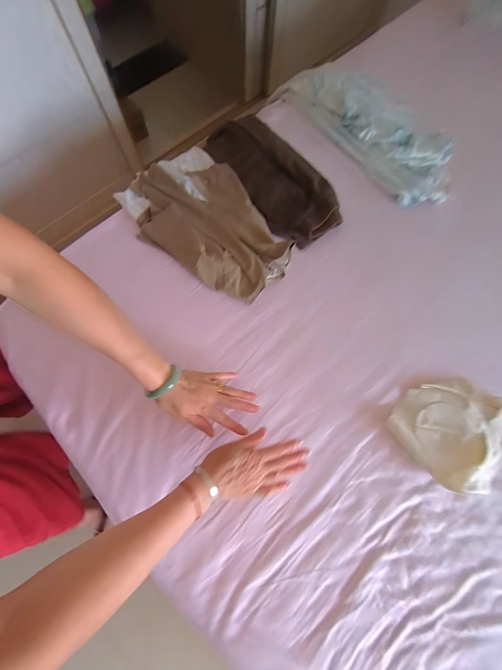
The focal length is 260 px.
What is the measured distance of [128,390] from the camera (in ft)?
1.69

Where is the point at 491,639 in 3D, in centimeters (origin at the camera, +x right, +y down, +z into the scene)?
(38.3, 48.5, 42.1)

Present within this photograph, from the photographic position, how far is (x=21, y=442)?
61.2 cm

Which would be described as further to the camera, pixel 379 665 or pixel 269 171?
pixel 269 171

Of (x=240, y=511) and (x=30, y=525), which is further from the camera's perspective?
(x=30, y=525)

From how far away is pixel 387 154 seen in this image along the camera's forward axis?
25.50 inches

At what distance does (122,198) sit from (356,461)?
28.76 inches

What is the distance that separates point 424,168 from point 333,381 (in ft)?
1.93

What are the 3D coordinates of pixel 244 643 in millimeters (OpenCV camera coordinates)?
(-11, 480, 412)

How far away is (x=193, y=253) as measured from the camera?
54.8 centimetres

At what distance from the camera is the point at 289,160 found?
2.052 feet

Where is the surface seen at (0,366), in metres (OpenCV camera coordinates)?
(-0.572, 0.072, 0.605)

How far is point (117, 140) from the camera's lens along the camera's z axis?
86.6 cm

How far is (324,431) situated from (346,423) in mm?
47

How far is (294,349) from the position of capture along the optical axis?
0.56m

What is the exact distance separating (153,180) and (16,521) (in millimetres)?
785

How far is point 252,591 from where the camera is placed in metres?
0.43

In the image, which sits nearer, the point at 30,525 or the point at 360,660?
the point at 360,660

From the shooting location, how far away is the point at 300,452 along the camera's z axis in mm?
429

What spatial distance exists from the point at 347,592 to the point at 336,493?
144mm

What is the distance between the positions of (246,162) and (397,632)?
934mm
